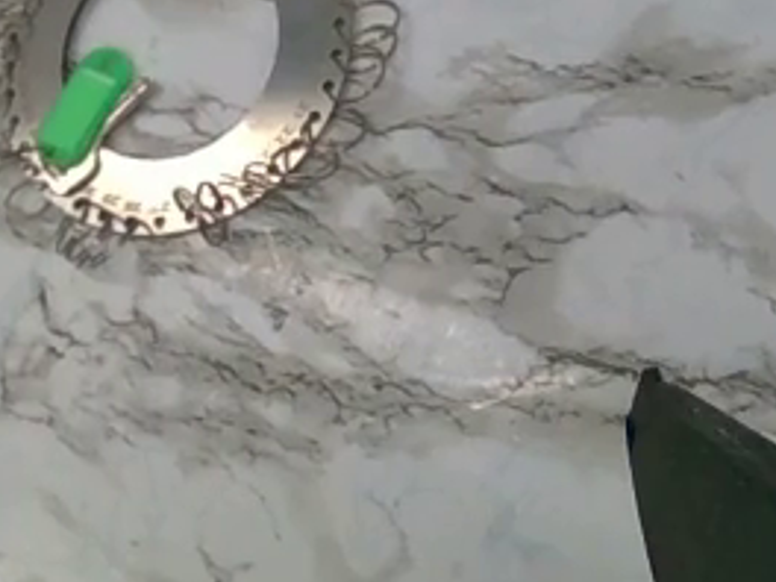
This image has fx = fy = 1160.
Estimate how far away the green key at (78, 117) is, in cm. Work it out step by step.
Physical size: about 5.0 cm
Opposite edges: (49, 166), (120, 51)
Apparent size = sqrt((120 - 49)^2 + (166 - 51)^2) = 135 px
Depth = focal length * physical size / apparent size = 1160 * 5.0 / 135 = 43.0 cm
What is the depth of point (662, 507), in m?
0.135
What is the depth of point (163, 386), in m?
0.390
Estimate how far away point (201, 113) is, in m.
0.413
